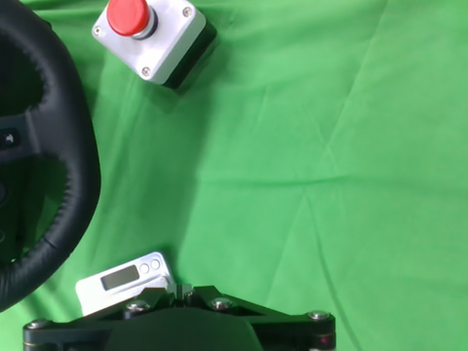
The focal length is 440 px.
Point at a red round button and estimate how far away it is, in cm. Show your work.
Pixel: (131, 25)
Edges: (107, 18), (149, 18)
Apparent size = 149 - 107 = 42 px
True size ≈ 3.3 cm
Distance from the camera = focal length × true size / apparent size = 440 × 3.3 / 42 = 34.6 cm
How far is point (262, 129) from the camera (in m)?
0.406
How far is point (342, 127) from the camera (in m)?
0.384
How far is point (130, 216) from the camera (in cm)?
45.4
